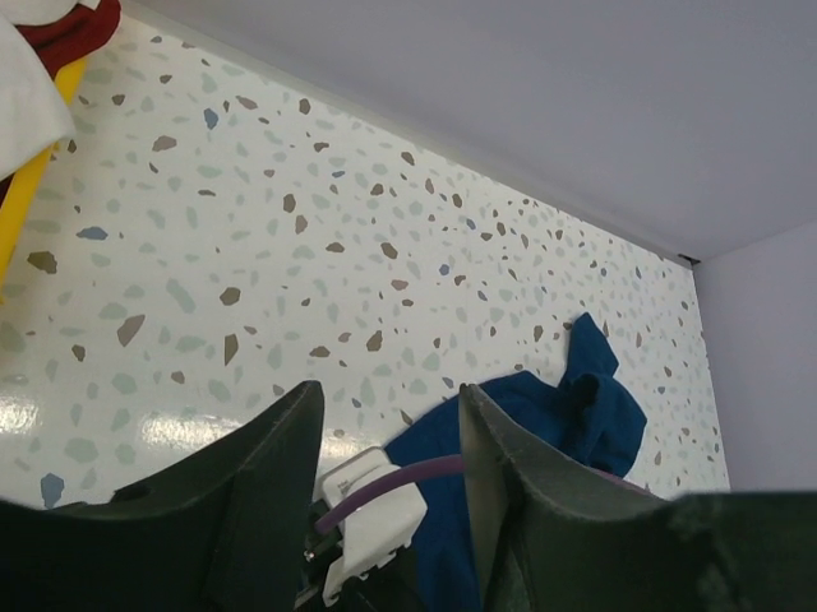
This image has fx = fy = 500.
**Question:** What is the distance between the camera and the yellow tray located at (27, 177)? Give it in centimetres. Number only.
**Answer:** 31.0

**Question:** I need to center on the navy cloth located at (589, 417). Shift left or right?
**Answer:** right

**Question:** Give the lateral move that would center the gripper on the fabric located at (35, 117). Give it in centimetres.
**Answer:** 22.3 to the left

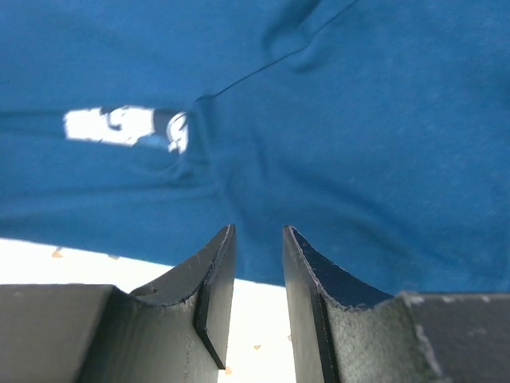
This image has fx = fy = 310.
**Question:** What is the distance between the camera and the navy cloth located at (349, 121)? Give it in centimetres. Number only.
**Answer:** 19.4

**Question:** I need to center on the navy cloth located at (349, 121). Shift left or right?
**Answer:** right

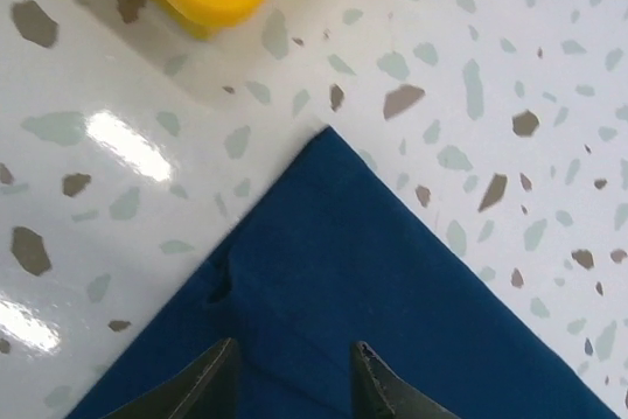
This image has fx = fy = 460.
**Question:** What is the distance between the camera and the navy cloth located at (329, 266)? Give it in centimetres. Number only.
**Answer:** 22.5

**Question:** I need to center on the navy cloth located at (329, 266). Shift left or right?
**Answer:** right

